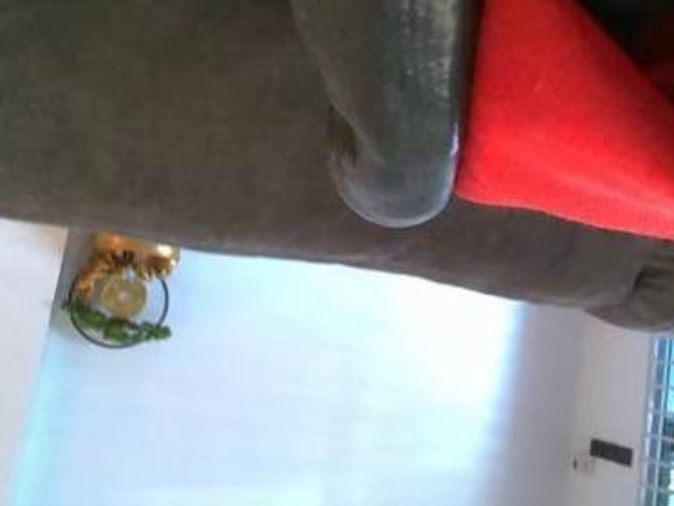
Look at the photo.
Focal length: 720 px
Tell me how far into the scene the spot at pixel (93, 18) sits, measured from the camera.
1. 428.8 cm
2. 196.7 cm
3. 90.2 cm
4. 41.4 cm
4
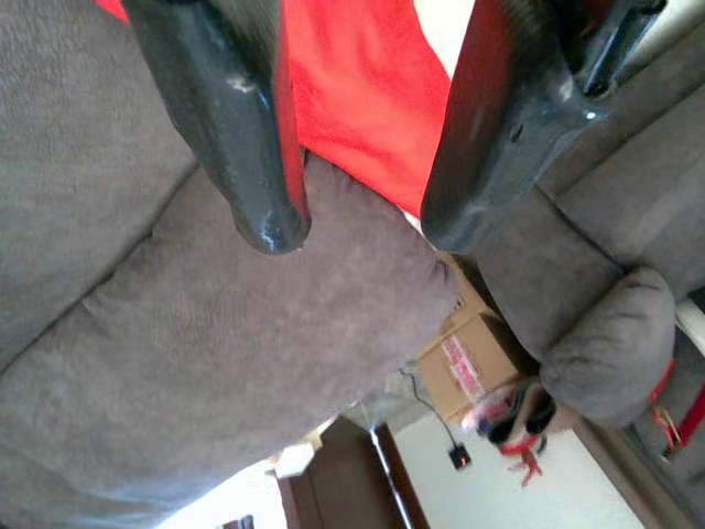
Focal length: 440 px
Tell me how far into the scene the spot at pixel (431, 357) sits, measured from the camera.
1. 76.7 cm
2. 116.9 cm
2
